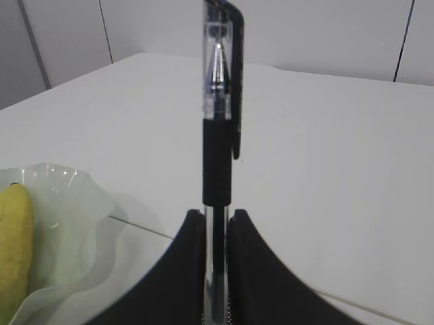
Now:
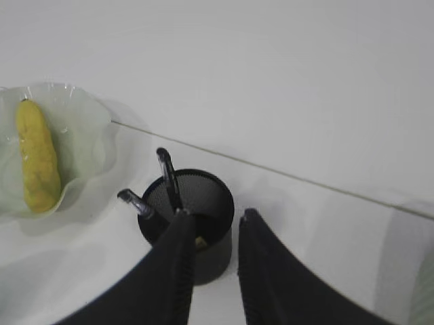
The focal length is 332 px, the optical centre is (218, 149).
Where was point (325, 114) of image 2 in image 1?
[398, 221]
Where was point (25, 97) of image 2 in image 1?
[15, 181]
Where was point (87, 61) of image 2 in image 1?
[102, 153]
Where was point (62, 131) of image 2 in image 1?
[51, 226]
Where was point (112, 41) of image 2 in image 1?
[133, 136]
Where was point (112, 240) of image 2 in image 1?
out of view
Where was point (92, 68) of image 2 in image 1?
[106, 160]
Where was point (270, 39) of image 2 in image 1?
[309, 139]
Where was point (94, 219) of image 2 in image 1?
out of view
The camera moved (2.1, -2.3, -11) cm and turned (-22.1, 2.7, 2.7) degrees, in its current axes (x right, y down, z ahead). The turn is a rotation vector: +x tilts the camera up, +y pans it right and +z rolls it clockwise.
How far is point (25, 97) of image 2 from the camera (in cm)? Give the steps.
Same point in image 1: (15, 181)
Lens distortion: small
Corrected for the turn = (15, 181) rotated by (22.1, -2.7, -2.7) degrees = (-16, 60)
Parallax in x = -16 - 25 = -41 px
Pixels from centre = -16 - 218 = -234 px
Depth = (focal length · move right - pixels from centre · move ahead) / parallax = (332 · 2.1 - (-234) · (-11)) / (-41) = (697.2 - 2574) / (-41) = -1876.8 / (-41) = 45.8 cm
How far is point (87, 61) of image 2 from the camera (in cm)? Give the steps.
Same point in image 1: (102, 153)
Lens distortion: small
Corrected for the turn = (102, 153) rotated by (22.1, -2.7, -2.7) degrees = (72, 24)
Parallax in y = 24 - 61 = -37 px
Pixels from centre = 24 - 149 = -125 px
Depth = (focal length · move down - pixels from centre · move ahead) / parallax = (332 · (-2.3) - (-125) · (-11)) / (-37) = (-763.6 - 1375) / (-37) = -2138.6 / (-37) = 57.8 cm
